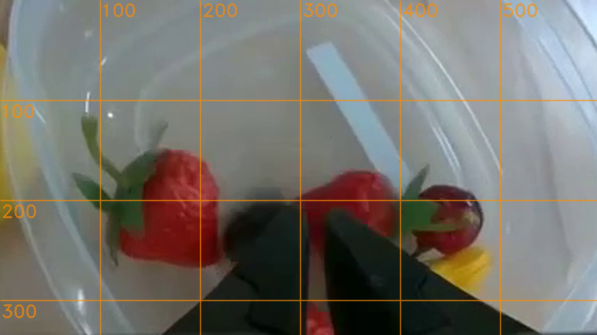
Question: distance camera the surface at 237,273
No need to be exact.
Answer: Somewhere near 76 mm.

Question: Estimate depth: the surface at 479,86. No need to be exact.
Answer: Roughly 210 mm from the viewpoint.

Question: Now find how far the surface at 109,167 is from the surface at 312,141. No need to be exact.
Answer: Around 69 mm.

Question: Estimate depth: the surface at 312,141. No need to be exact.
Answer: About 180 mm from the camera.

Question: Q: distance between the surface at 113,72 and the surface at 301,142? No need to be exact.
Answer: roughly 68 mm

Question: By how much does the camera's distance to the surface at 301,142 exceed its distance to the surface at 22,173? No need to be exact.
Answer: It's 54 mm farther away.

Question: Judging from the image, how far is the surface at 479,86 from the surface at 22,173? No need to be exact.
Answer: The distance is about 170 mm.

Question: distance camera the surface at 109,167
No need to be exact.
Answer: That's 151 mm.

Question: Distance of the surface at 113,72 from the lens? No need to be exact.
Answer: Approximately 164 mm.

